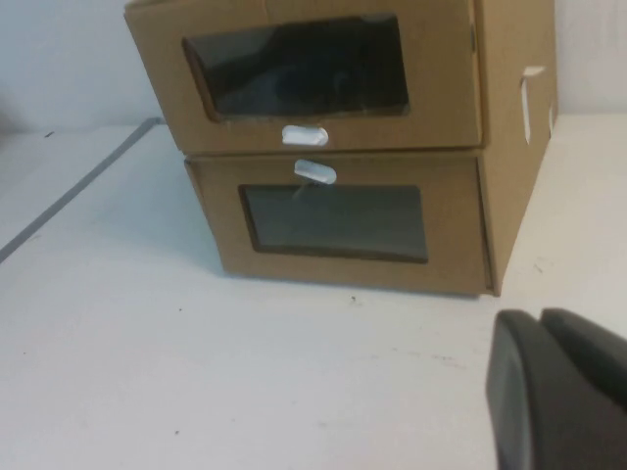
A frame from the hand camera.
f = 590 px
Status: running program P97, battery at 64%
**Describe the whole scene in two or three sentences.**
Brown cardboard boxes with dark windows and small whitish tabs stand stacked toward the back of a white surface. A dark grey strip runs diagonally along the left side. Dark gripper fingers reach into view from the lower right corner.

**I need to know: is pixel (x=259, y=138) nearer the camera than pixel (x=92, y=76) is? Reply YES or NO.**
YES

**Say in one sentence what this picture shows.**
Two brown cardboard boxes with dark rectangular windows are stacked on a white surface, with dark gripper fingers at the lower right.

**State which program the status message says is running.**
Program P97

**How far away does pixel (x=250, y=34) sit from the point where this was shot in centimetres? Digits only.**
44.7

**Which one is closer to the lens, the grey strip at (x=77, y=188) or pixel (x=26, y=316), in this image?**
pixel (x=26, y=316)

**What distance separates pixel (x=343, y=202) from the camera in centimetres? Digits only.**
52.9

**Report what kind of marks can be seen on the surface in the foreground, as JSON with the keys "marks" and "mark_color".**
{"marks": "small scattered specks", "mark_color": "dark"}

